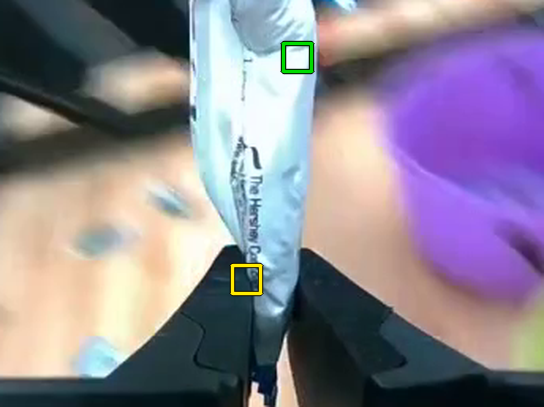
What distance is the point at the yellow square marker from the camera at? ~8.8 cm
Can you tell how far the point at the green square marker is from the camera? ~8.7 cm
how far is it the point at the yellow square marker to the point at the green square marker ~3.9 cm
